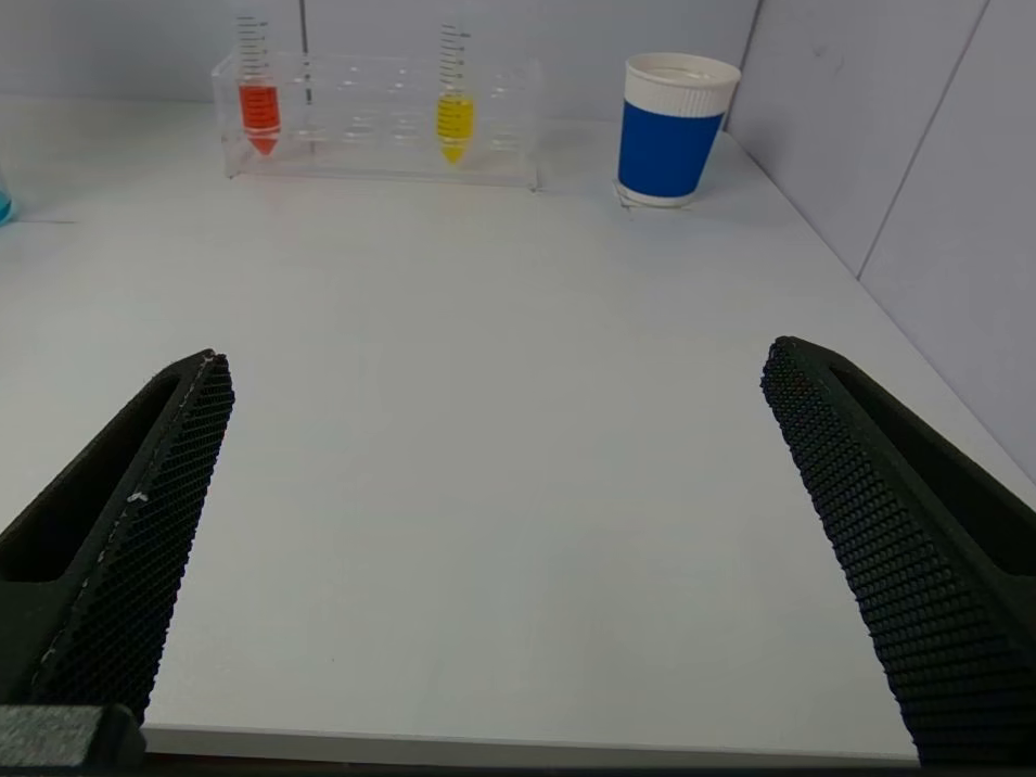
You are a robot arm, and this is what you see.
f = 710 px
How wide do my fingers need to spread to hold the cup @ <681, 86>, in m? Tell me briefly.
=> roughly 0.063 m
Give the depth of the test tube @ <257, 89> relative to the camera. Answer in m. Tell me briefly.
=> It's 0.512 m away.
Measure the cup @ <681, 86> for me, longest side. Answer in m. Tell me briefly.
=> Around 0.107 m long.
